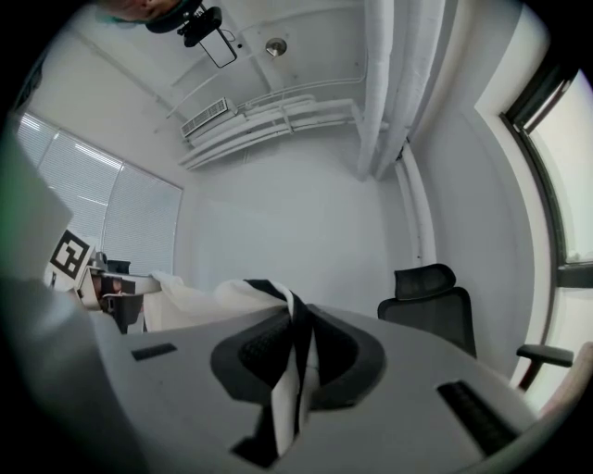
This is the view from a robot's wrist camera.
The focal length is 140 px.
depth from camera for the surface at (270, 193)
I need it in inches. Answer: 70.6 inches
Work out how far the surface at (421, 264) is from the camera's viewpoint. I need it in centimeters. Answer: 87.4 centimeters
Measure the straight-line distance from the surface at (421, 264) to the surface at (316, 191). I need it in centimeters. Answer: 129.9 centimeters
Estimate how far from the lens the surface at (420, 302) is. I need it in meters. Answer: 0.514 meters
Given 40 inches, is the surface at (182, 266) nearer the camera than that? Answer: no
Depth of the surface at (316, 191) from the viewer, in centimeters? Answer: 162.4 centimeters
